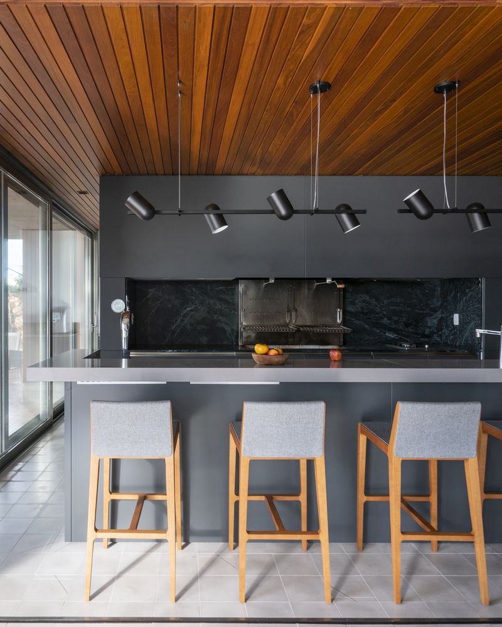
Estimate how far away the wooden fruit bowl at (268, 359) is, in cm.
257.8
